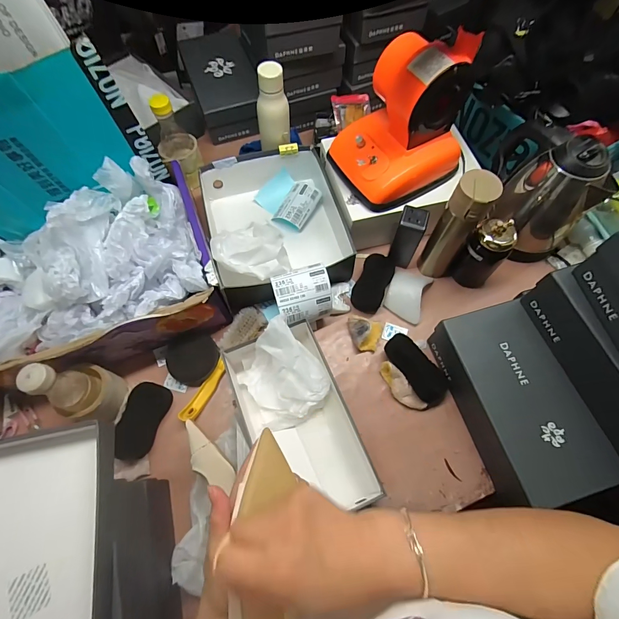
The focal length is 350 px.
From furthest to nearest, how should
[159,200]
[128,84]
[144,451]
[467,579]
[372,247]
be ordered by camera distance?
1. [128,84]
2. [372,247]
3. [159,200]
4. [144,451]
5. [467,579]

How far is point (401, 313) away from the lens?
684 millimetres

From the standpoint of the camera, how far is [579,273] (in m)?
0.499

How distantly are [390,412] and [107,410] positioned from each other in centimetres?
47.8

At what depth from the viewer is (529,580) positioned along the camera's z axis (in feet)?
0.821

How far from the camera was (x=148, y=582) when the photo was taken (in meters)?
0.428

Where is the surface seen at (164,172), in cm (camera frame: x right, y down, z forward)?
(-28.0, -26.4, 67.1)

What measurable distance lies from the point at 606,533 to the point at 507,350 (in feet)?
1.089

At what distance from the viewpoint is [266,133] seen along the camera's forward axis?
74.0cm

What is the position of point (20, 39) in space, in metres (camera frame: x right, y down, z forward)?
(-0.359, -0.336, 0.432)

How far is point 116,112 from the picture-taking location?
0.553m

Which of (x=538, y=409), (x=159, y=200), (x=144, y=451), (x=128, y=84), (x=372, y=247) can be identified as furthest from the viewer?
(x=128, y=84)

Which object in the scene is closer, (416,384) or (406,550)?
(406,550)

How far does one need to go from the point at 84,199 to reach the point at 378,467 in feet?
2.187

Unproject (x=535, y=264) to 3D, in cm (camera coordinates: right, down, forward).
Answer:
(48.3, -9.6, 74.2)

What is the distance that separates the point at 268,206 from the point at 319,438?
52.1 cm

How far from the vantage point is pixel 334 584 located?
0.769 ft

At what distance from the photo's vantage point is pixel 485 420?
1.752 feet

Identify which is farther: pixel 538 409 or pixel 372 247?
pixel 372 247

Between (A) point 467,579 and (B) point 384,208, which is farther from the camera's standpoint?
(B) point 384,208

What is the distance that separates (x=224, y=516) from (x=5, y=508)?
0.291m

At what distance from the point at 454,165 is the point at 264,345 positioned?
0.495 metres

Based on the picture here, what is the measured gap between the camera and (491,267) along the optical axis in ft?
2.166
